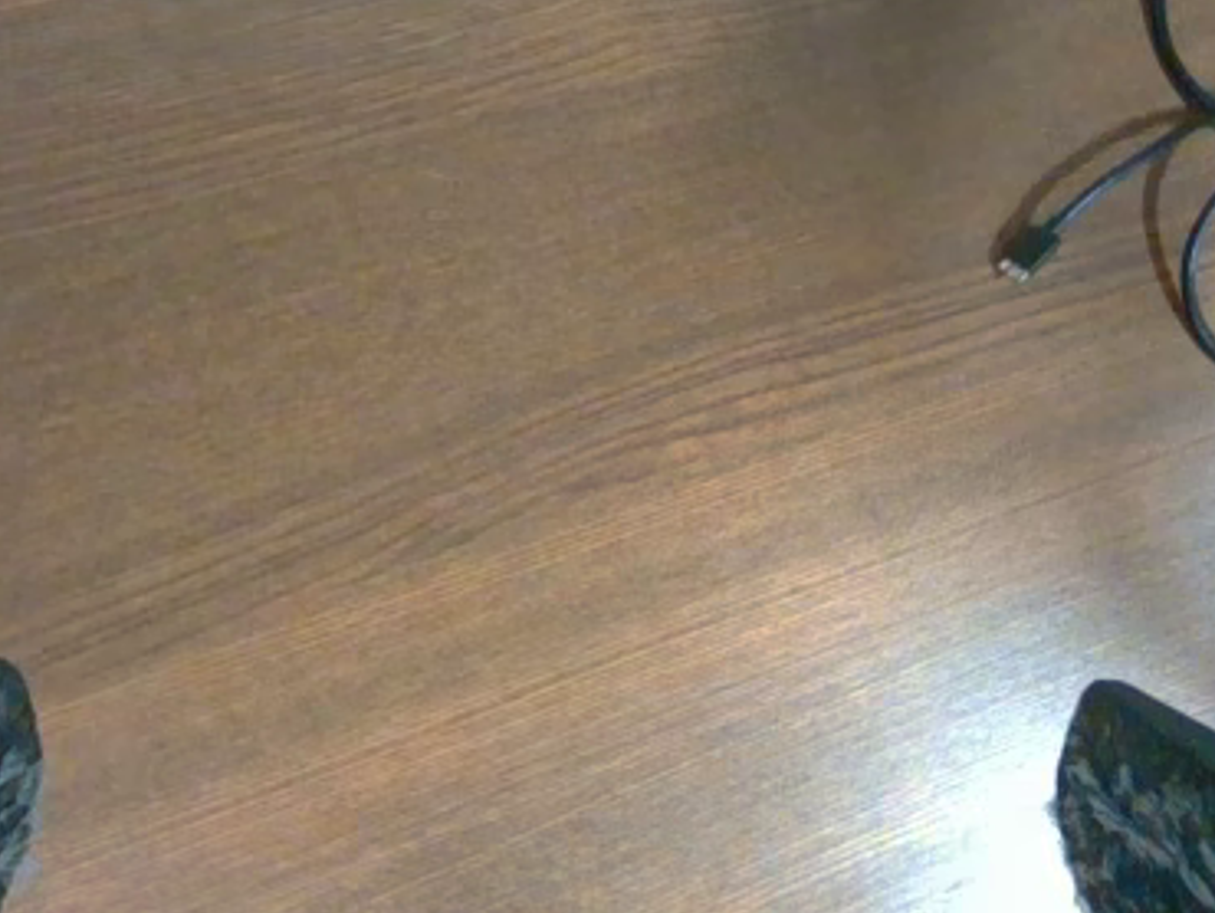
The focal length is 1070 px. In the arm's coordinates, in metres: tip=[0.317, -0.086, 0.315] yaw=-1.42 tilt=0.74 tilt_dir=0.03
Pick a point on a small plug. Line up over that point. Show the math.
Small plug: pixel (1032, 247)
Spot straight below the gripper: (466, 671)
Gap right in the picture ~ 0.247 m
Gap up in the picture ~ 0.186 m
Picture right, in the arm's axes = (cos(yaw), sin(yaw)) = (cos(-1.42), sin(-1.42)) = (0.150, -0.989)
Picture up, in the arm's axes = (-sin(yaw), cos(yaw)) = (0.989, 0.150)
Move = gap right * picture right + gap up * picture up = 0.247 * (0.150, -0.989) + 0.186 * (0.989, 0.150) = (0.221, -0.216) m
Target = tip + move = (0.317, -0.086) + (0.221, -0.216) = (0.538, -0.302) m
Distance to move = sqrt(0.221**2 + (-0.216)**2) = 0.309 m
Lined up before moving (within 0.02 m)? 0.309 >= 0.02, so no
